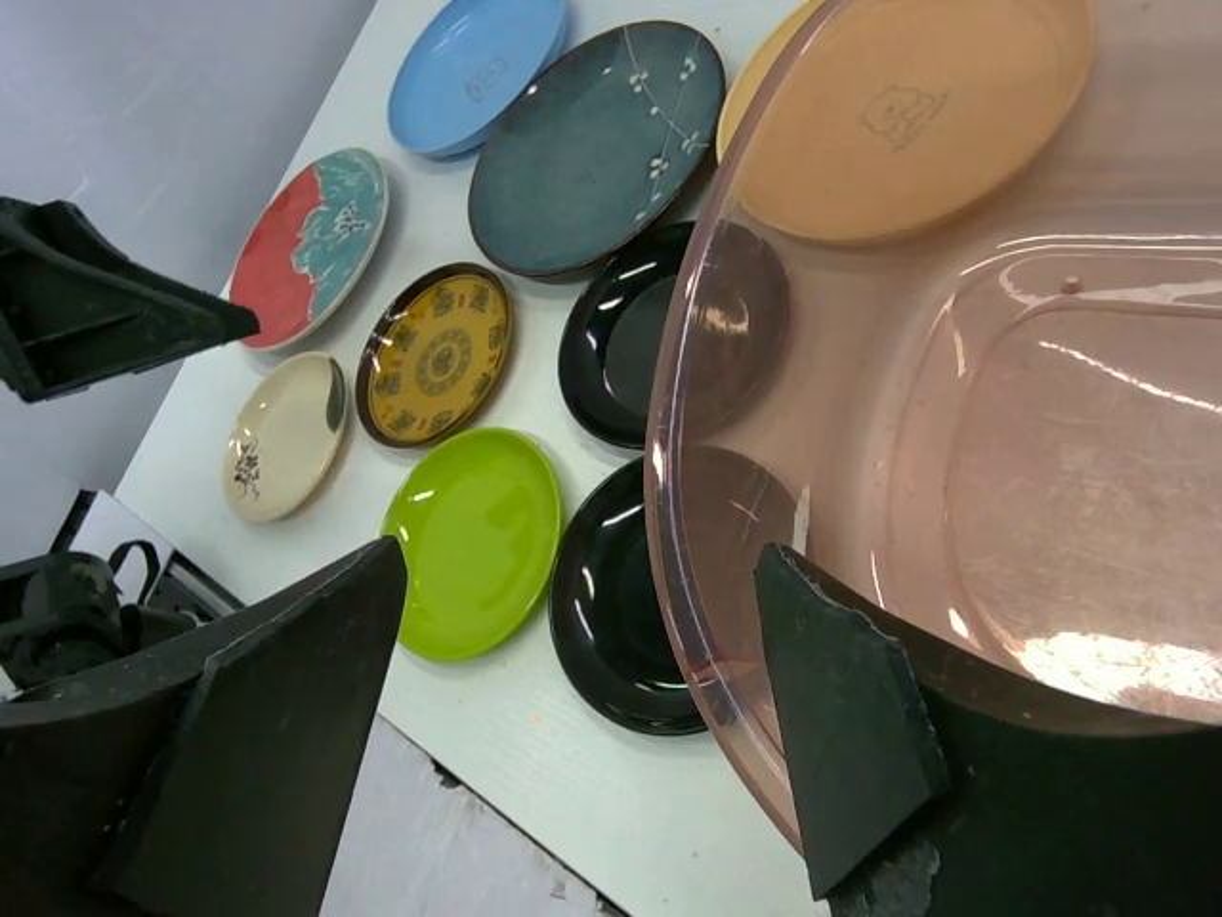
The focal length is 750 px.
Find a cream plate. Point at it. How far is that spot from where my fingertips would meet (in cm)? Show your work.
Where the fingertips would meet: at (579, 553), depth: about 14.9 cm
Cream plate: at (287, 438), depth: about 63.7 cm
Forward = object depth - fingertip depth = 63.7 - 14.9 = 48.8 cm
Right of the fingertips: about -27.1 cm
Down from the fingertips: about -4.4 cm
Total distance = sqrt(forward^2 + right^2 + down^2) = sqrt(48.8^2 + (-27.1)^2 + (-4.4)^2) = 56.0 cm
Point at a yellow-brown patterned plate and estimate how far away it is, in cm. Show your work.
Pixel: (434, 354)
Edges: (375, 439), (493, 274)
Span in the image = sqrt((493 - 375)^2 + (439 - 274)^2) = 203 px
Physical span: about 15.1 cm
Distance from the camera = focal length * physical span / span in the image = 750 * 15.1 / 203 = 55.8 cm
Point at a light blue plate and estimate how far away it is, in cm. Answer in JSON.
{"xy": [482, 52], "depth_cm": 67.9}
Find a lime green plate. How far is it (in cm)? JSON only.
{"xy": [472, 516], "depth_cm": 49.0}
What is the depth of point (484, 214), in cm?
56.4
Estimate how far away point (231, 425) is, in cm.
70.1
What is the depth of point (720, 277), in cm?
27.0
